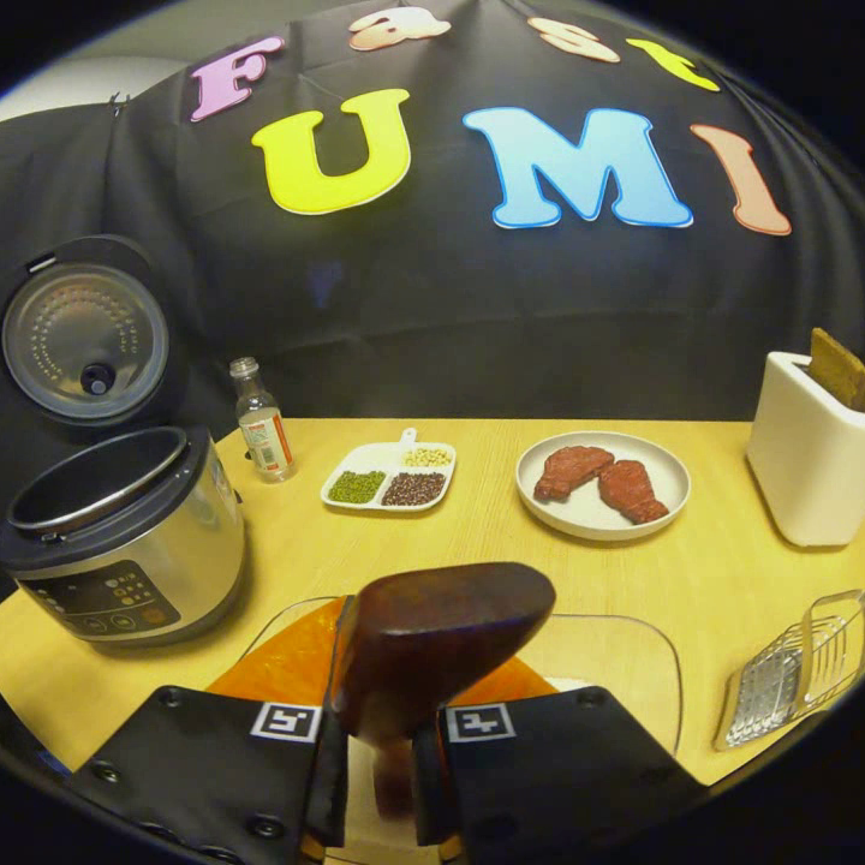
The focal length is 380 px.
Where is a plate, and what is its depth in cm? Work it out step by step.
Pixel: (371, 458)
Edges: (334, 469), (453, 469)
Size in the image = 453 - 334 = 119 px
True size: about 16.8 cm
Distance from the camera = focal length * true size / size in the image = 380 * 16.8 / 119 = 53.6 cm
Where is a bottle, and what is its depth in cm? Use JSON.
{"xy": [260, 416], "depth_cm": 51.3}
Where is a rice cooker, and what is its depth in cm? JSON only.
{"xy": [120, 536], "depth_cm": 20.4}
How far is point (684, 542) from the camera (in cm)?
28.9
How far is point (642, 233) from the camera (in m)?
0.426
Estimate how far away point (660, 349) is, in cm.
51.1
